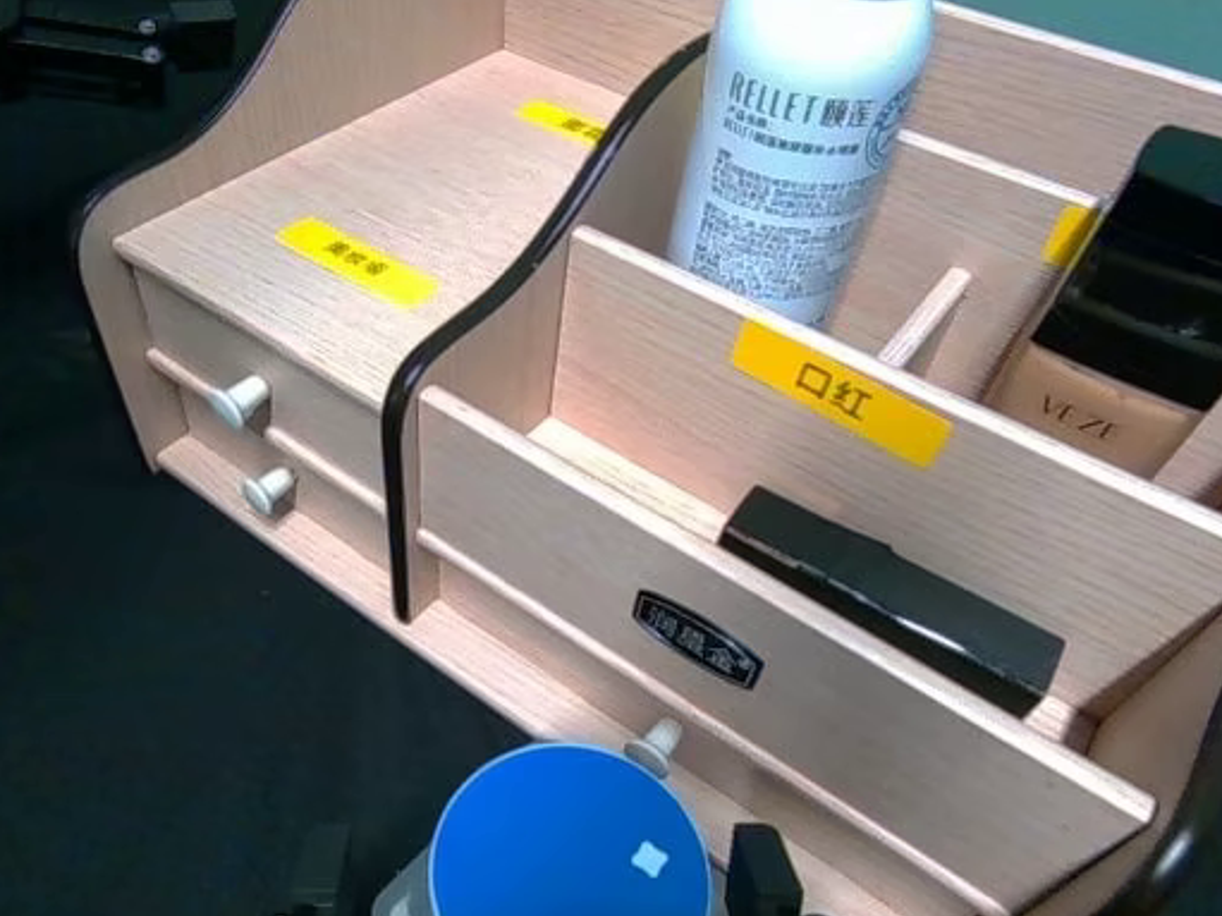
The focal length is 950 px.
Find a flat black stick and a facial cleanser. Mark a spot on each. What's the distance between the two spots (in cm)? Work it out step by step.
Flat black stick: at (888, 601), depth ≈ 20.9 cm
Facial cleanser: at (804, 123), depth ≈ 18.6 cm
Difference in the image plane ≈ 10.0 cm
Depth difference = 20.9 − 18.6 = 2.3 cm
Distance = √(difference in the image plane² + depth difference²) = √(10.0² + 2.3²) = 10.3 cm
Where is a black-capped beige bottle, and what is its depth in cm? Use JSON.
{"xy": [1139, 292], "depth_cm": 18.4}
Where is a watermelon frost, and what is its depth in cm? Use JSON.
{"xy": [565, 898], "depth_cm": 17.5}
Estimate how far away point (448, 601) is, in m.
0.272
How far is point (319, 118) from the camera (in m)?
0.291
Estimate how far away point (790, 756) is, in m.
0.201
